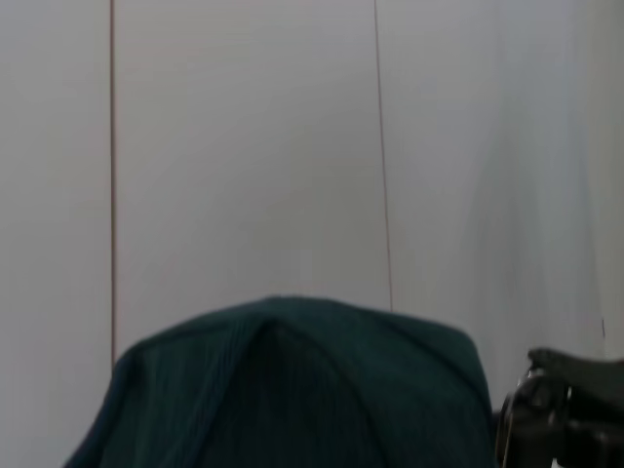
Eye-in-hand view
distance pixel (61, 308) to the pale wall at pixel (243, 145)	9.6 inches
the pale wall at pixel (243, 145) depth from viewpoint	24.1 inches
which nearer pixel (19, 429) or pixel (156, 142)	Pixel (19, 429)
